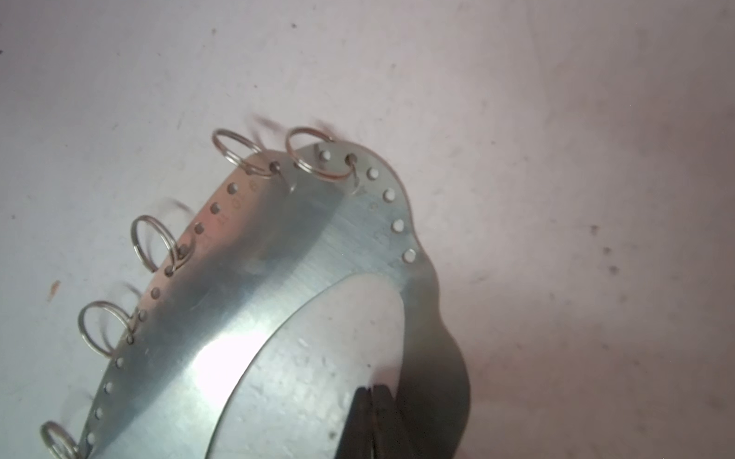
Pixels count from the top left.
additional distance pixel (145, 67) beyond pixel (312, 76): 2.1 cm.
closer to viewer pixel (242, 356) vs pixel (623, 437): Pixel (623, 437).
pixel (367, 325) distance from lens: 10.2 cm.
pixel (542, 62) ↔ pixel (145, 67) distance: 15.7 cm.
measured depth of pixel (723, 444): 7.8 cm.
